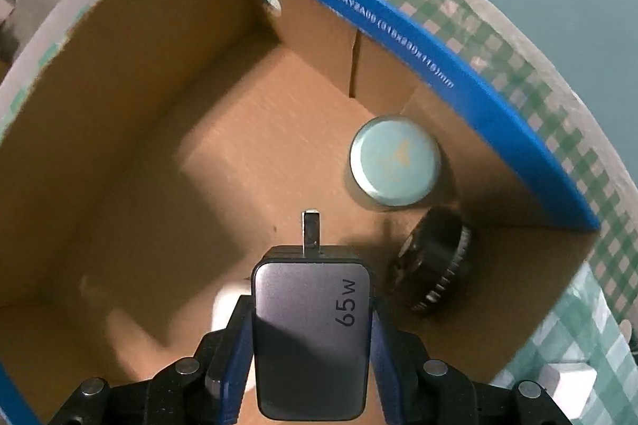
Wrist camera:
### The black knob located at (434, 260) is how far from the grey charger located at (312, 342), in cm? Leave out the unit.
7.3

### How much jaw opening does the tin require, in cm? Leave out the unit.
4.3

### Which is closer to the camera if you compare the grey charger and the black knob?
grey charger

